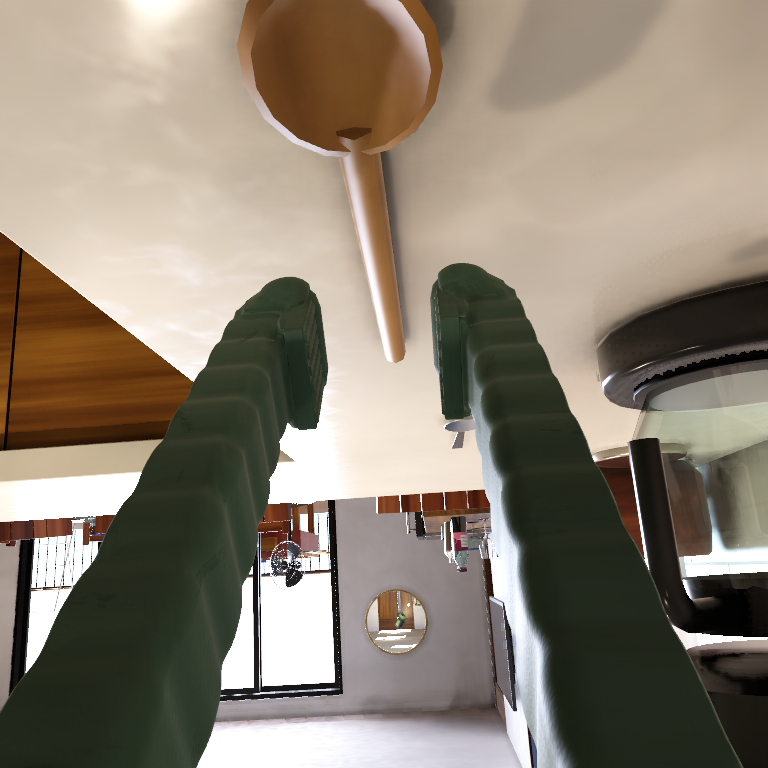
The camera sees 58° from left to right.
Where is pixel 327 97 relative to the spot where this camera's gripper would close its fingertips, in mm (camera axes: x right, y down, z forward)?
(-14, -62, -42)

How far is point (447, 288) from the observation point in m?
0.214

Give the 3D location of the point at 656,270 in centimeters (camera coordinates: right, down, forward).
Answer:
(13.2, -5.5, 33.7)

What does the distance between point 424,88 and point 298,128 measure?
0.123 feet

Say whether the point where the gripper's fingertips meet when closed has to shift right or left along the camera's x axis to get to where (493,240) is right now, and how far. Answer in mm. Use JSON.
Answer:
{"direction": "right", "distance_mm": 48}

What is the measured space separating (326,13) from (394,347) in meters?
0.234

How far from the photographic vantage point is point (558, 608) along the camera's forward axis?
0.091 m

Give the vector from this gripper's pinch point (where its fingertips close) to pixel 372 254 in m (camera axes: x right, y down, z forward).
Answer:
(-0.003, -0.034, 0.038)

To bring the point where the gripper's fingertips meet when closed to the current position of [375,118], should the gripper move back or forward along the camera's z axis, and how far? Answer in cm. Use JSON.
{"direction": "back", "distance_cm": 3.7}

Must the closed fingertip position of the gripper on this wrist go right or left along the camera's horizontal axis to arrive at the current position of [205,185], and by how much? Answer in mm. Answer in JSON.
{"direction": "left", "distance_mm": 60}

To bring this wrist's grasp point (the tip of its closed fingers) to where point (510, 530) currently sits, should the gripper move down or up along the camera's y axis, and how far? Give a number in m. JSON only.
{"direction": "down", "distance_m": 0.040}

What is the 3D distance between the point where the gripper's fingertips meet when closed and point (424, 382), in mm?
282

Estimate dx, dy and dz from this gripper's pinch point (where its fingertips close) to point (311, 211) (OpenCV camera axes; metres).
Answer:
(-0.025, -0.049, 0.029)

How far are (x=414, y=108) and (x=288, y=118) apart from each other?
3.4 cm

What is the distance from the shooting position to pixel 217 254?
0.958ft

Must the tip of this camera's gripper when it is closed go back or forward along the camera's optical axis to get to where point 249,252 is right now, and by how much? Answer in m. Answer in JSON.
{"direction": "forward", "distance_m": 0.059}

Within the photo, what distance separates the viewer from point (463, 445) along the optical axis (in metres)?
0.790

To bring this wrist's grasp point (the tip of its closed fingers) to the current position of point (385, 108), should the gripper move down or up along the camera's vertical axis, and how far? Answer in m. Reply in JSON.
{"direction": "up", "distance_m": 0.060}

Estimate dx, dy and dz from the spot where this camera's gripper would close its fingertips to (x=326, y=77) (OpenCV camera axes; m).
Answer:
(-0.013, -0.065, -0.049)

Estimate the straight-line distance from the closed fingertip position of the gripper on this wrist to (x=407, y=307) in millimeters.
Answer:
134
